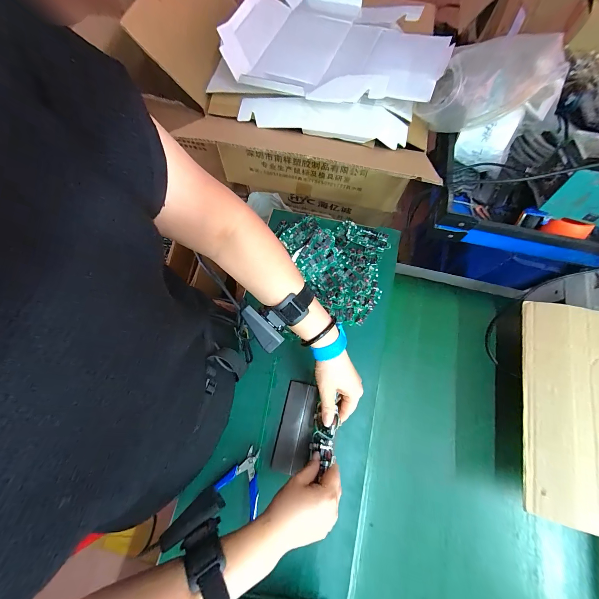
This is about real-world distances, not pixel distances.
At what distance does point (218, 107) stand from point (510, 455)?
88.2 cm

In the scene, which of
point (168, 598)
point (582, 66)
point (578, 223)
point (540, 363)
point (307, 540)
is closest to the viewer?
point (168, 598)

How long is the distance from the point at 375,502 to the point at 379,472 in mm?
46

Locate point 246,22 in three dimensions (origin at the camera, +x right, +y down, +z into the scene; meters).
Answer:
(-0.118, -0.621, 0.596)

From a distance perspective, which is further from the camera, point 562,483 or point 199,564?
point 562,483

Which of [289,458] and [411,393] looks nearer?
[289,458]

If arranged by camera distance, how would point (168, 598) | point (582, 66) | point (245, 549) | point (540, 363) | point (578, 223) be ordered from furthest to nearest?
point (582, 66) > point (578, 223) > point (540, 363) > point (245, 549) > point (168, 598)

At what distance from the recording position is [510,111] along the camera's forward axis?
0.511 m

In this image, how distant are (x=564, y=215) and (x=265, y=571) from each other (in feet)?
2.412

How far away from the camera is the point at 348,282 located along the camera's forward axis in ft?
1.695

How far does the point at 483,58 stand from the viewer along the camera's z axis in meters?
0.460

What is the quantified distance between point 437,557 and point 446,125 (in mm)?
794

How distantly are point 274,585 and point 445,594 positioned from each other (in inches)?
10.90

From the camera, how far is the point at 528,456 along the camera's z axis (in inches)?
16.03

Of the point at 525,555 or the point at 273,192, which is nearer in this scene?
the point at 525,555

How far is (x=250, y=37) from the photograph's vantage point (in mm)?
613

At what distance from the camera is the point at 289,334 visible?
519 millimetres

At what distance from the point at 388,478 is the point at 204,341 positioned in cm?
41.1

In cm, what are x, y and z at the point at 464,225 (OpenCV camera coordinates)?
(32.4, -14.6, 52.3)

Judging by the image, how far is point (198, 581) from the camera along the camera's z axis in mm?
255

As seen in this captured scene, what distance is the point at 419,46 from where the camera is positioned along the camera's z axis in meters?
0.579

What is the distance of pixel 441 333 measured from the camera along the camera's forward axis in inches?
21.71

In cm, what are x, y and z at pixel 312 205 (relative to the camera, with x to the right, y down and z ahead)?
(4.3, -30.4, 85.8)
